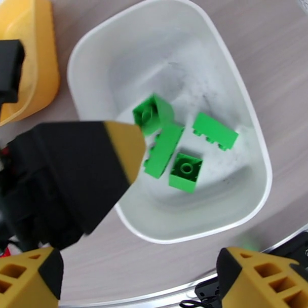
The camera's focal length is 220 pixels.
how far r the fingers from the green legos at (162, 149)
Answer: I estimate 15.4 cm.
